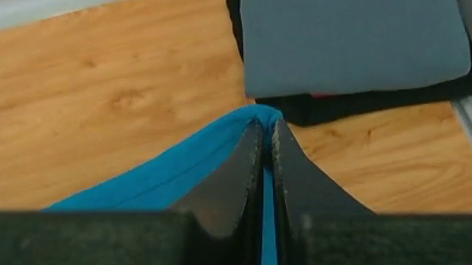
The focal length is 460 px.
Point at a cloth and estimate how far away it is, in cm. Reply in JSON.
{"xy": [351, 12], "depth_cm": 48.7}
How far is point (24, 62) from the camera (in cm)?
57.6
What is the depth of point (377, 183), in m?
0.489
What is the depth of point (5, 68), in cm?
57.3
